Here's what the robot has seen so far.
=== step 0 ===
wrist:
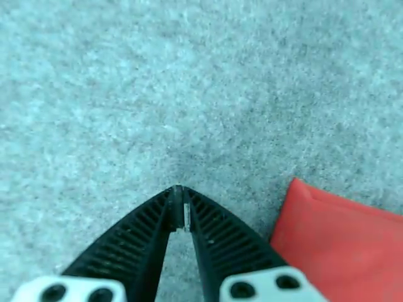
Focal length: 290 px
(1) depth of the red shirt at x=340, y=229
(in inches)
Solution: Depth: 5.0 inches.
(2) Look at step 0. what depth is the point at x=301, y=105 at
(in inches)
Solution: Close to 5.2 inches.
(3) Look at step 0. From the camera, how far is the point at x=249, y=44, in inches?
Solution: It's roughly 4.9 inches from the lens.
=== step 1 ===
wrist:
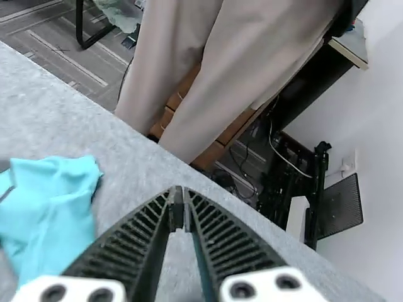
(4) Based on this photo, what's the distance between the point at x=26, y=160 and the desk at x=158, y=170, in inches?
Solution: roughly 6.6 inches
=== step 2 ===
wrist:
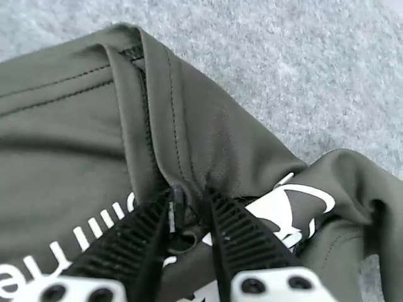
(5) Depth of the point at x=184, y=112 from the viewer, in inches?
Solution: Depth: 5.2 inches.
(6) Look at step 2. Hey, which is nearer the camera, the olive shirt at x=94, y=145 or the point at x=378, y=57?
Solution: The olive shirt at x=94, y=145 is nearer.
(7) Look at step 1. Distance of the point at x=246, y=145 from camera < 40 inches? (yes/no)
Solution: no
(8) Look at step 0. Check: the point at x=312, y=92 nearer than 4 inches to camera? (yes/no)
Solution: no
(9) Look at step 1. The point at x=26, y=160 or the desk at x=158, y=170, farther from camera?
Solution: The desk at x=158, y=170.
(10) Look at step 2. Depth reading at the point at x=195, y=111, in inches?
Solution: Depth: 5.2 inches.
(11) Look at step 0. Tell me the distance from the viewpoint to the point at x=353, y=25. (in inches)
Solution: Around 5.2 inches.
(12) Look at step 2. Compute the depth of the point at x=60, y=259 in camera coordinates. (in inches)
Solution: Roughly 4.1 inches from the viewpoint.
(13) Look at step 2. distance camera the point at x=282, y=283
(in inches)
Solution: That's 2.9 inches.
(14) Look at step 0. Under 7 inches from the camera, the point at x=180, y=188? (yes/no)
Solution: yes
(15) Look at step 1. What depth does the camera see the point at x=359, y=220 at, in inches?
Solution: Depth: 40.4 inches.
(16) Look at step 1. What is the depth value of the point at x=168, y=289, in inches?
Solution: That's 12.9 inches.
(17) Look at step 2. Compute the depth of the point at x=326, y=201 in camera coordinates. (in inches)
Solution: 5.0 inches, roughly.
